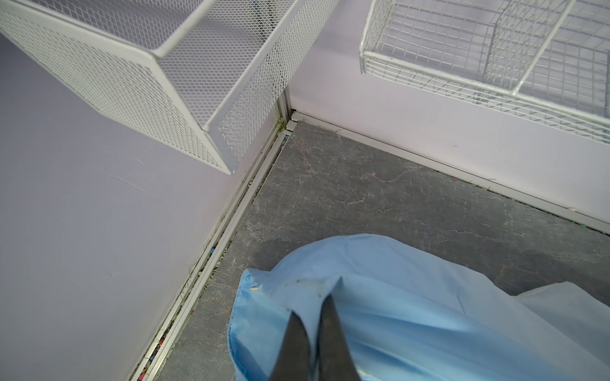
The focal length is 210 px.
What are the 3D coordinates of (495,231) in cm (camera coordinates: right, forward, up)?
(36.6, 42.1, -8.0)

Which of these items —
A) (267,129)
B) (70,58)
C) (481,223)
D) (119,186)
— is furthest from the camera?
(267,129)

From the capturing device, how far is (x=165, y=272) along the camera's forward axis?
1.274 ft

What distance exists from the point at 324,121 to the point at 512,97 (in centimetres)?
41.4

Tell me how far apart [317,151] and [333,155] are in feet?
0.129

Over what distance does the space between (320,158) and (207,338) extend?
0.397 metres

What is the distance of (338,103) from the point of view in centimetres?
47.9

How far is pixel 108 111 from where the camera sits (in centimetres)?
17.4

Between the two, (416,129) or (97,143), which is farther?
(416,129)

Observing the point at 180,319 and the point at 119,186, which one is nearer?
the point at 119,186

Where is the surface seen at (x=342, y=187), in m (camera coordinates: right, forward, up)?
(0.073, 0.469, 0.000)

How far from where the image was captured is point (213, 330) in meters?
0.386

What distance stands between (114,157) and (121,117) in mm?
107

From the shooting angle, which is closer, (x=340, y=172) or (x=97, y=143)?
(x=97, y=143)

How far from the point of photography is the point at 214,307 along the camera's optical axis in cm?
39.9

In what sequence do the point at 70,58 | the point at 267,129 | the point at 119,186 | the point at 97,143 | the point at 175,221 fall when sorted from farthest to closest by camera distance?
1. the point at 267,129
2. the point at 175,221
3. the point at 119,186
4. the point at 97,143
5. the point at 70,58

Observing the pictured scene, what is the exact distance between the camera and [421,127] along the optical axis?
0.443m

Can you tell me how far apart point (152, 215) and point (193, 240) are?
0.413 ft

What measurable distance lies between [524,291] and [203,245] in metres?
0.623

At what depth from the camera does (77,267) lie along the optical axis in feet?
0.806

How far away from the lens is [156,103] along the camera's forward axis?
121 mm

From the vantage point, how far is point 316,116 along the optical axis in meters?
0.544

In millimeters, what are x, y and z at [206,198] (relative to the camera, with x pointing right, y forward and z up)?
(-203, 429, -21)
